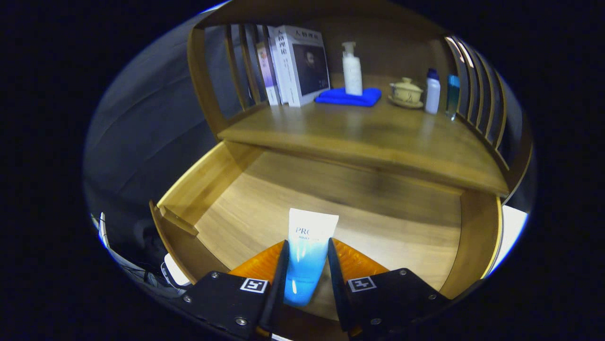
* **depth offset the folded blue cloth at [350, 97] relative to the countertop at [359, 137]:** 4.4 in
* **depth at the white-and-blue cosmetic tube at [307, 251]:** 5.3 in
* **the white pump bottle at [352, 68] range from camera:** 10.3 in
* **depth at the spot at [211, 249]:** 8.2 in
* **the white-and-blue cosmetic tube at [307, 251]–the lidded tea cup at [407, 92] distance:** 14.5 in
